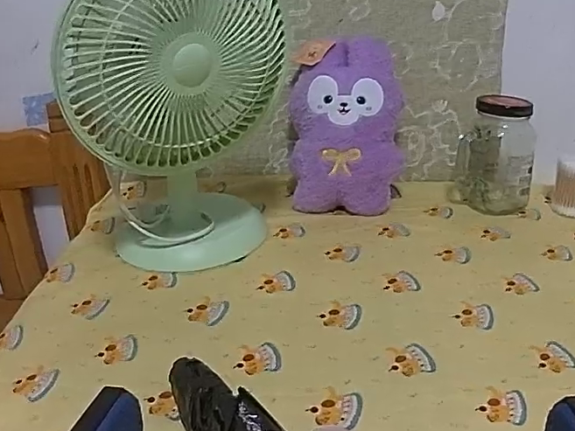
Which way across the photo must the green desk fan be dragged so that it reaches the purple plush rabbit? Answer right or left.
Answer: right
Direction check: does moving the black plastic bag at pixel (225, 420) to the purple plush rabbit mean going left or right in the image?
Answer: right
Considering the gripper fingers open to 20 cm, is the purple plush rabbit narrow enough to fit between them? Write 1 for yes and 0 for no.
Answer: 1
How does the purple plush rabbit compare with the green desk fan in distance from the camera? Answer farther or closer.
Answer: farther
